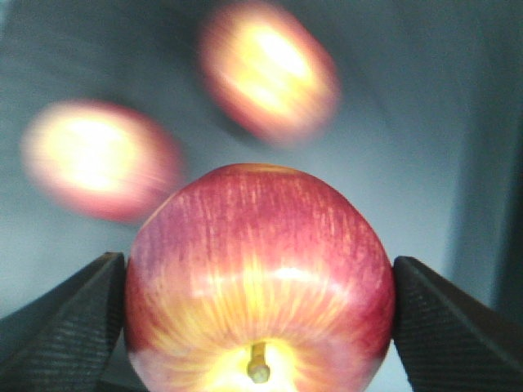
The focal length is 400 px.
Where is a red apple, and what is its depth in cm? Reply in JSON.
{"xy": [260, 285], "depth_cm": 9.8}
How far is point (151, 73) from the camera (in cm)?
34.0
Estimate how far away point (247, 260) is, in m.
0.10
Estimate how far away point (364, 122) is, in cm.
36.1
